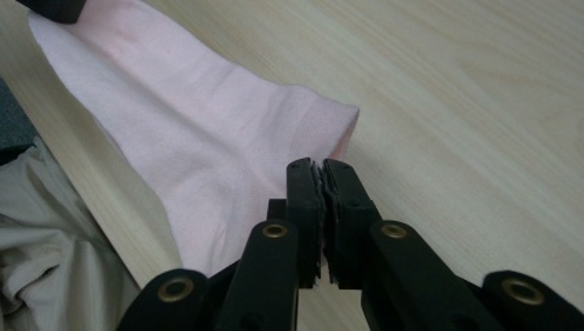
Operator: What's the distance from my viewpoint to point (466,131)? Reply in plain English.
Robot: Roughly 7.3 in from the viewpoint.
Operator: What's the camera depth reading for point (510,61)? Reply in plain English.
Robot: 7.8 in from the camera.
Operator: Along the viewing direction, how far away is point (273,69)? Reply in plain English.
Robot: It's 8.3 in away.
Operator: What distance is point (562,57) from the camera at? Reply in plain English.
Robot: Roughly 7.7 in.
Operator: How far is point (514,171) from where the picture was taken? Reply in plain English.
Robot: Looks like 6.9 in.
